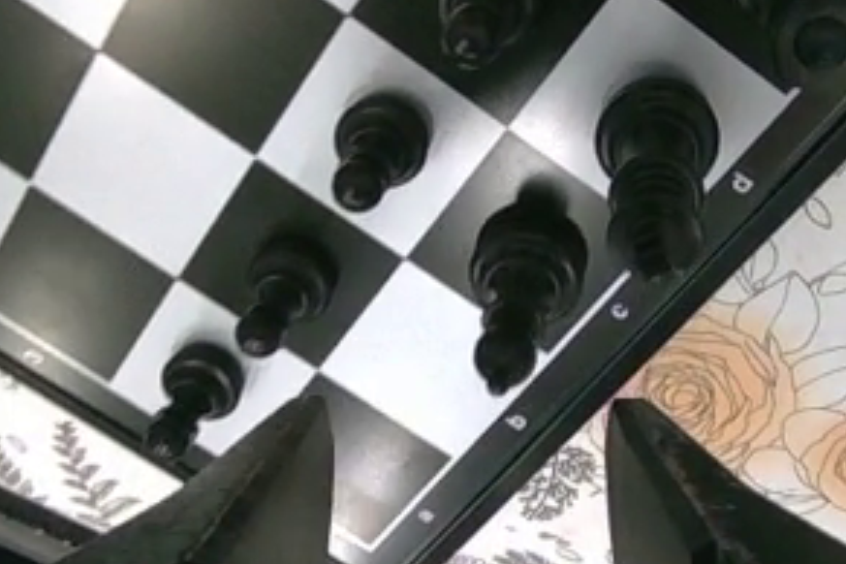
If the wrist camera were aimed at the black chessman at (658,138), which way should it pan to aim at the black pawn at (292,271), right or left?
left

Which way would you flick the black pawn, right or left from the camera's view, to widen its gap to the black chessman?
left

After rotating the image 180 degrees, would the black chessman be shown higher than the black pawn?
no

